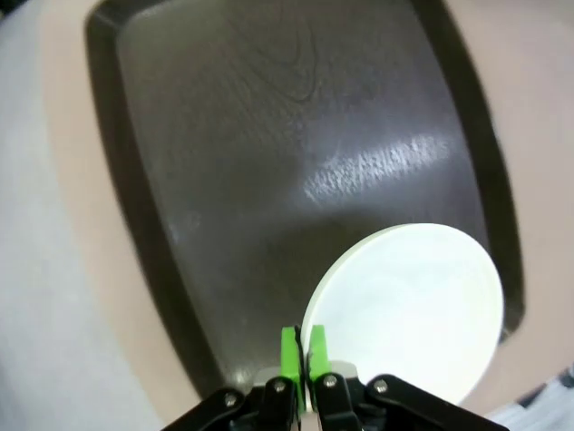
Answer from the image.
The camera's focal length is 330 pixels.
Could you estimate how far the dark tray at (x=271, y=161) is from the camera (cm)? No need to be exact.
24
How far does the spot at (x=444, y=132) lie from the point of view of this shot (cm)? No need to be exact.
23
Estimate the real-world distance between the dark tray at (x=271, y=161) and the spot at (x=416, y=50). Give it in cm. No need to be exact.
15
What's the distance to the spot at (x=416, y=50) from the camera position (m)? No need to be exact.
0.23
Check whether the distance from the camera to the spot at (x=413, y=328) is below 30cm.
yes
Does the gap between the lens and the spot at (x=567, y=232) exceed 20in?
no
